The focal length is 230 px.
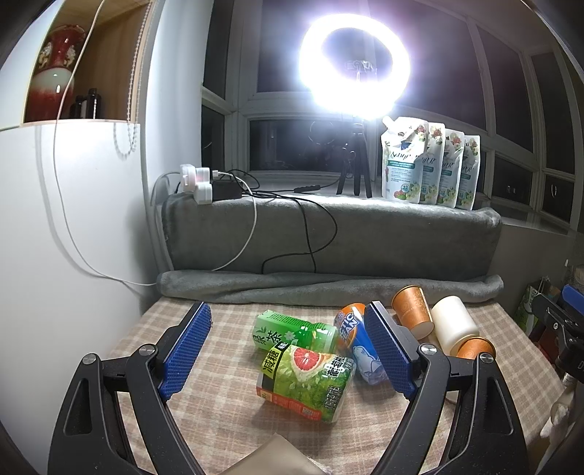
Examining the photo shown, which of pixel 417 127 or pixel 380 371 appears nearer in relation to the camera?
pixel 380 371

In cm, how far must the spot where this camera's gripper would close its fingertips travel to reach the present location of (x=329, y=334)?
18.4

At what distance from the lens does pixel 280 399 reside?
20.4 cm

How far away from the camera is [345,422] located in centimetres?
20.4

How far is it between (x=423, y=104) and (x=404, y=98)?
126 millimetres

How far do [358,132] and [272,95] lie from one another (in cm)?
76.9

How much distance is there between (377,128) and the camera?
3.406ft

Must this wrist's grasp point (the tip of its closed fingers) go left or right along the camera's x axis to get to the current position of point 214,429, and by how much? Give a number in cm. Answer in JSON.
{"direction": "left", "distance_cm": 8.8}

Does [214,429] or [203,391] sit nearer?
[214,429]

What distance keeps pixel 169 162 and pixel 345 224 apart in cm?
47.7

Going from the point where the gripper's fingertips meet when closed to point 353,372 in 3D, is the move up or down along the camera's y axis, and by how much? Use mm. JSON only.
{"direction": "down", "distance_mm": 105}

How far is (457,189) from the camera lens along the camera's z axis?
475mm

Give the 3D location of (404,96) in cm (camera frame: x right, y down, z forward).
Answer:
(65.5, -81.9, 93.4)

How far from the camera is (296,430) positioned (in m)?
0.198

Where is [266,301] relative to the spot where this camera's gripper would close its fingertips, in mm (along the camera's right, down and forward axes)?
(-42, 83, 309)

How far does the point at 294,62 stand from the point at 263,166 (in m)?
0.633

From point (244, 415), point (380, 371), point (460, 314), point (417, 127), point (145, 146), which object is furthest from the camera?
point (417, 127)

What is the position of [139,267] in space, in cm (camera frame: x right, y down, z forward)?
(-34.5, 5.7, 44.1)

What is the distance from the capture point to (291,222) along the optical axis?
432mm

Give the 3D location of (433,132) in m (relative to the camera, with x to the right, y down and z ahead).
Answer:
(0.383, -0.292, 0.447)

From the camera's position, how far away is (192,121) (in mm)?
603

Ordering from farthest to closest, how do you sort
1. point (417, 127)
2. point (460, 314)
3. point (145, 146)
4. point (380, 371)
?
point (417, 127) > point (145, 146) > point (460, 314) > point (380, 371)

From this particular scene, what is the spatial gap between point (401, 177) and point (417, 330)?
1.196 ft

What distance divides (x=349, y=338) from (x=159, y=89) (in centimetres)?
67.5

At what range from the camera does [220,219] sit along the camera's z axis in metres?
0.444

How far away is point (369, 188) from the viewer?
19.33 inches

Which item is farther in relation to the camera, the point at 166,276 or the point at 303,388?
the point at 166,276
